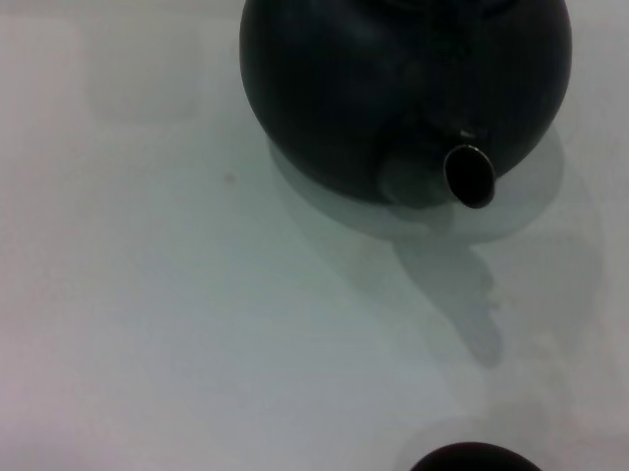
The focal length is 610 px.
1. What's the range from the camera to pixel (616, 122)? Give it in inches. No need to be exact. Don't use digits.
twelve inches
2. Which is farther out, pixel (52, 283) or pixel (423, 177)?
pixel (52, 283)
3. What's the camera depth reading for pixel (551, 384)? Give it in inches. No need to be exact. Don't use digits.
nine inches
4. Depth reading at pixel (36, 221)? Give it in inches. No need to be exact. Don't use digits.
ten inches
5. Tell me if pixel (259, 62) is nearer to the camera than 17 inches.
yes
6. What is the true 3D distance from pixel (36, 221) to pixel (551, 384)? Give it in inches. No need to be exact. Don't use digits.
eight inches
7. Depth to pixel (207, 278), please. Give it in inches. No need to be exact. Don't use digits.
nine inches
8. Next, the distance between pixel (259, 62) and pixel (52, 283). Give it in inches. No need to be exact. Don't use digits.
five inches
